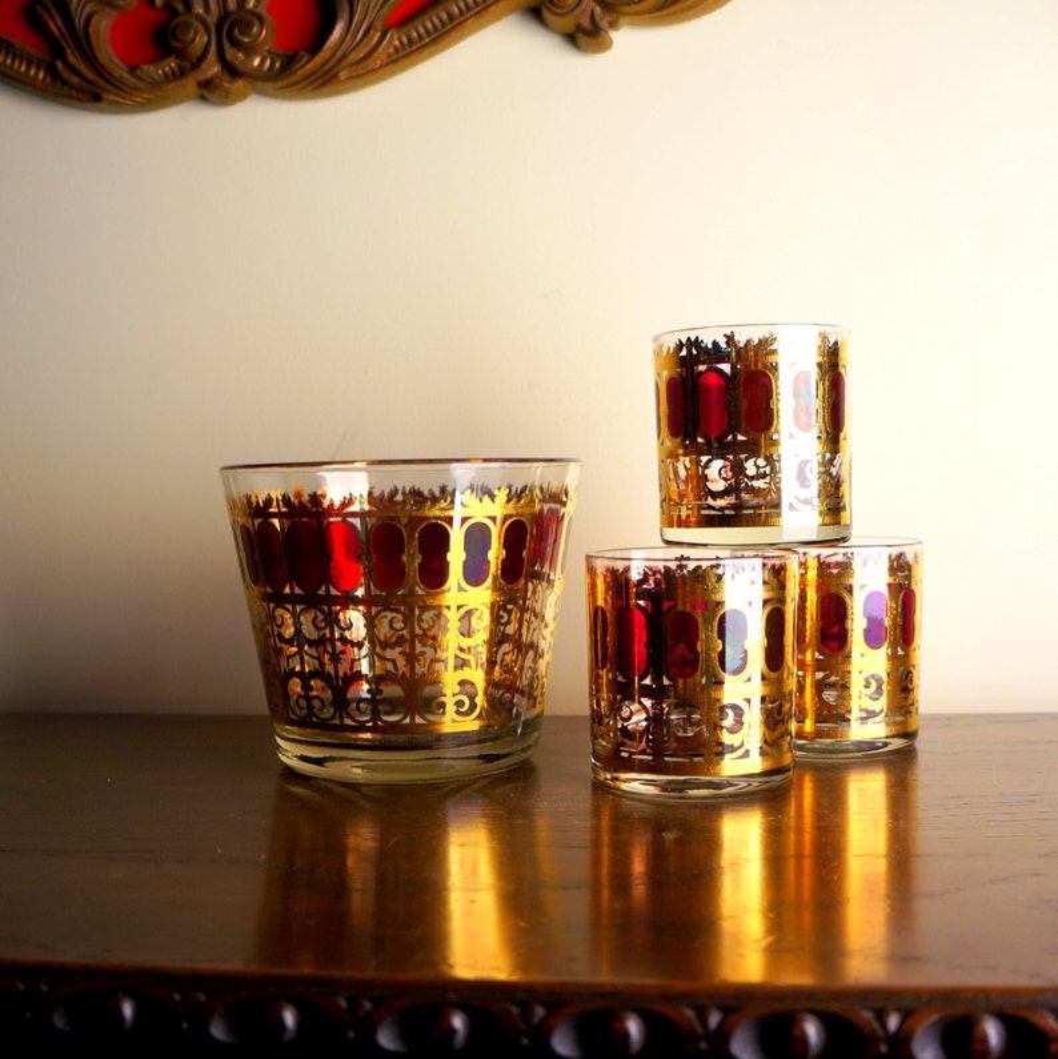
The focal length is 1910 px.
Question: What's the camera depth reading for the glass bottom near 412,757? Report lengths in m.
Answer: Measured from the camera, the glass bottom near 412,757 is 0.762 m away.

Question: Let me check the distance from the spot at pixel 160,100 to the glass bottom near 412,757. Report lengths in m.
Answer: The estimated distance from the glass bottom near 412,757 to the spot at pixel 160,100 is 0.377 m.

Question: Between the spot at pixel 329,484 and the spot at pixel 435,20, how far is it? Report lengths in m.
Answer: The straight-line distance between the spot at pixel 435,20 and the spot at pixel 329,484 is 0.282 m.

